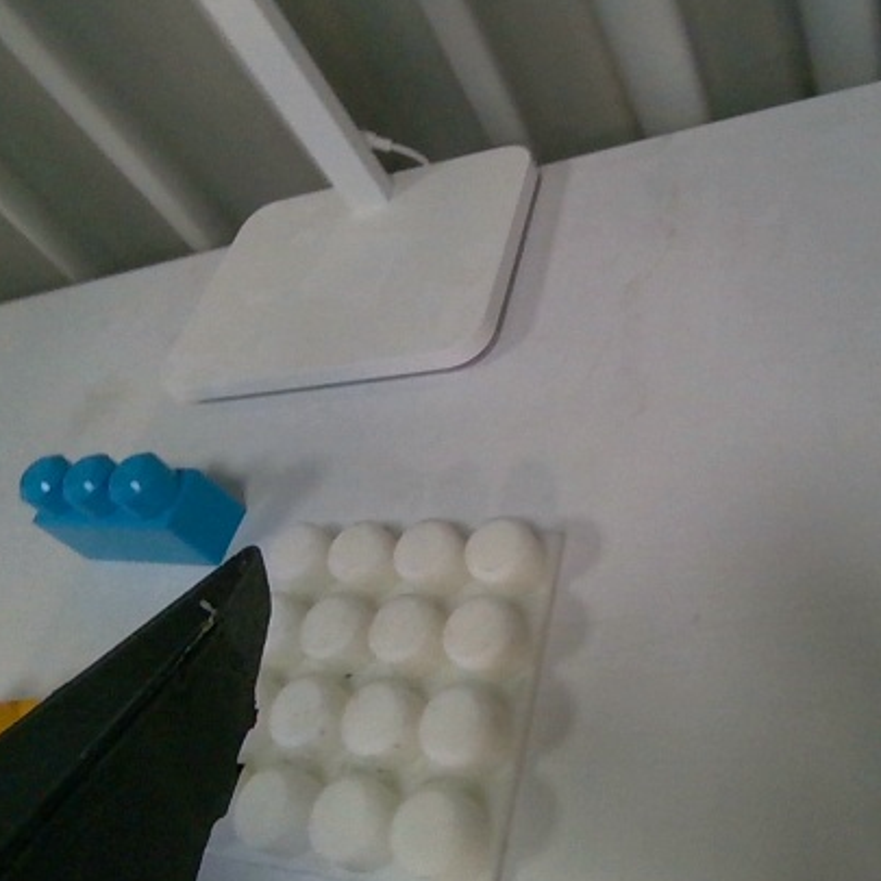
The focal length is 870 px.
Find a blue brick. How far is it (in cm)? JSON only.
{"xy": [138, 507], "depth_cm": 36.8}
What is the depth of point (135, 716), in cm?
7.2
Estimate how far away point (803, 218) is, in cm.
39.5
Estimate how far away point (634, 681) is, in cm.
28.7
